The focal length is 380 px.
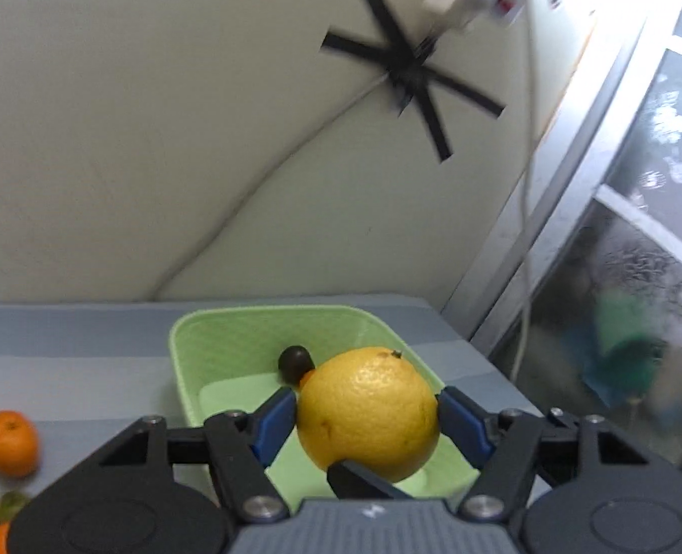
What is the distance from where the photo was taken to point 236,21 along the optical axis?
21.0 cm

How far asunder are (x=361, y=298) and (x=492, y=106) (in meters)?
0.27

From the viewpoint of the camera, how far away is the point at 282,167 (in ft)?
0.99

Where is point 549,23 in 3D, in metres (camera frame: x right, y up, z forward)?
(0.234, 0.309, 0.315)

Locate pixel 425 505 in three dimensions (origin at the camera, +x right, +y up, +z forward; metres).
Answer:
(0.014, -0.040, 0.056)

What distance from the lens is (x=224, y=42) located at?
21.7cm

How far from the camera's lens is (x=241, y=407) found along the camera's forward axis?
242 mm

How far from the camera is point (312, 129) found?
294 millimetres

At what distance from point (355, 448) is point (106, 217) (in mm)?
256

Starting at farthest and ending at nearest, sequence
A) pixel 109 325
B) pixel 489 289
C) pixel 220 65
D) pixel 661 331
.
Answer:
pixel 489 289 > pixel 661 331 > pixel 109 325 > pixel 220 65

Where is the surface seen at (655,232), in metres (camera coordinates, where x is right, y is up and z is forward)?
(0.390, 0.068, 0.345)

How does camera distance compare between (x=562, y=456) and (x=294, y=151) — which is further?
(x=294, y=151)

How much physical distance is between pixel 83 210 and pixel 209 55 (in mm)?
146

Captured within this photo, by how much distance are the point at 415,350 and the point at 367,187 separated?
173 mm

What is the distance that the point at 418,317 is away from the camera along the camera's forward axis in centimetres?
44.1

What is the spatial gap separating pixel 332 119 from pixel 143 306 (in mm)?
230

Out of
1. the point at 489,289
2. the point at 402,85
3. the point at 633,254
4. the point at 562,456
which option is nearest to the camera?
the point at 562,456

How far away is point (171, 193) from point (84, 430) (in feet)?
0.60

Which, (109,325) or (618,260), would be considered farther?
(618,260)

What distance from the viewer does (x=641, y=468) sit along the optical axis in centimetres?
5.1

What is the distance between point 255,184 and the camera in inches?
11.80

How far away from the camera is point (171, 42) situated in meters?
0.20

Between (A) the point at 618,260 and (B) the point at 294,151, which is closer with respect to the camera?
(B) the point at 294,151
